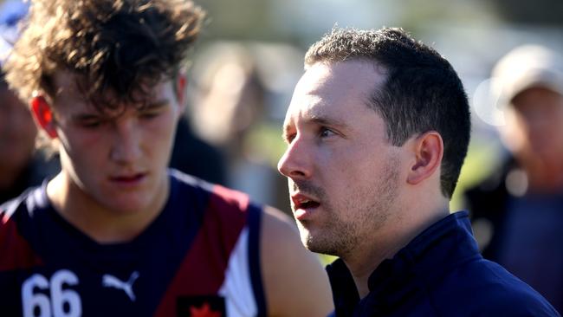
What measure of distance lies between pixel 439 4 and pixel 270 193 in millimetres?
62506

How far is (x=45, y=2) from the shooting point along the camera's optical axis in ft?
26.8

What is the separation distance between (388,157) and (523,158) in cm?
582

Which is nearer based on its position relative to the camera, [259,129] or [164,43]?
[164,43]

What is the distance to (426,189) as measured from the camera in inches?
223

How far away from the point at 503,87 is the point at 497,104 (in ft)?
4.66

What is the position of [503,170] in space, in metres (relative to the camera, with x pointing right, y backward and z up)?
(1.25, -11.38, -0.07)

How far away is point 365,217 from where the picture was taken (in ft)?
18.3

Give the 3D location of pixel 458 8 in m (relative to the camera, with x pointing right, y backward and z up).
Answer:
(6.92, -78.75, 5.87)

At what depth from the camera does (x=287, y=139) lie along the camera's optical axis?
5906 millimetres

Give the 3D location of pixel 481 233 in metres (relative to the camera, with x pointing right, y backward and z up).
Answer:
(1.12, -11.31, -0.42)

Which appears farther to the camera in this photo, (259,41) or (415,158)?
(259,41)

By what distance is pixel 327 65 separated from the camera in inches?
229

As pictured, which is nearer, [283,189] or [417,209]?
[417,209]

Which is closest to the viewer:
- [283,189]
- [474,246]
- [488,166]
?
[474,246]

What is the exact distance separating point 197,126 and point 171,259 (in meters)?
8.38

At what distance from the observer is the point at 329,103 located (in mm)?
5594

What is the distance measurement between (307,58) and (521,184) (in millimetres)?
5319

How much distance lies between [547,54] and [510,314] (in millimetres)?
8120

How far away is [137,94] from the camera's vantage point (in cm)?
751

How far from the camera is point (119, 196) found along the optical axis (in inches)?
299

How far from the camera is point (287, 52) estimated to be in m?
55.5

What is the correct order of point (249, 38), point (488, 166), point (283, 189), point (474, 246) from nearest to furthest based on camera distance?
point (474, 246), point (283, 189), point (488, 166), point (249, 38)
